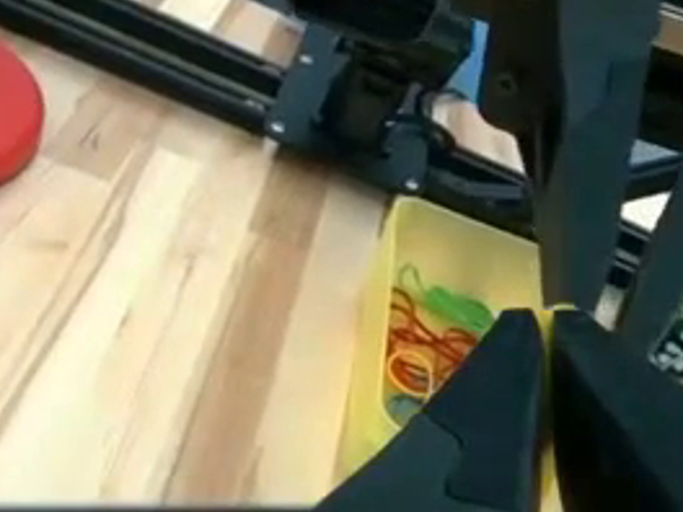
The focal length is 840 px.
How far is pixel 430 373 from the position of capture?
53.4 cm

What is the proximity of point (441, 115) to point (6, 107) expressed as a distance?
1.243 ft

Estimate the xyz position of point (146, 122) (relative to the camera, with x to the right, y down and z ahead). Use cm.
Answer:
(-13.3, -9.4, 60.9)

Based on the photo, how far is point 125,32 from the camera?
65.9cm

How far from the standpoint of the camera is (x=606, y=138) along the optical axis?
0.135 m

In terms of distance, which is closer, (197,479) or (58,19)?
(197,479)

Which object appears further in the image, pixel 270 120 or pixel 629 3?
pixel 270 120

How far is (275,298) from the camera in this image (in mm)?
537

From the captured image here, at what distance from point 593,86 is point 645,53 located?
1.2cm

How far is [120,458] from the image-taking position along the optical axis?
0.428 meters

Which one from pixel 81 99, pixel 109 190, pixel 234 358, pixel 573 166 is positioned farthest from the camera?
pixel 81 99

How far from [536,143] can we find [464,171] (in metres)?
0.534

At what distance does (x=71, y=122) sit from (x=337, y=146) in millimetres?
182

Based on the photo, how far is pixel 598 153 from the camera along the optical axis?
0.438 feet

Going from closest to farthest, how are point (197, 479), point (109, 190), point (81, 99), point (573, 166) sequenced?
1. point (573, 166)
2. point (197, 479)
3. point (109, 190)
4. point (81, 99)

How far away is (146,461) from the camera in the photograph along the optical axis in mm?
432

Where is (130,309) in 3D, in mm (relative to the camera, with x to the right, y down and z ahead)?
(-114, 28, 493)

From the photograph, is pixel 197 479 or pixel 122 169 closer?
pixel 197 479

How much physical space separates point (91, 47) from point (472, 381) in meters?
0.597

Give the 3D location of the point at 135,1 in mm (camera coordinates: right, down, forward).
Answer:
(-165, -210, 709)

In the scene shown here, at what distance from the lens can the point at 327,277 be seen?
567mm

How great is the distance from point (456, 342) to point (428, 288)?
1.76 inches

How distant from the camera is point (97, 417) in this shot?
0.439 meters
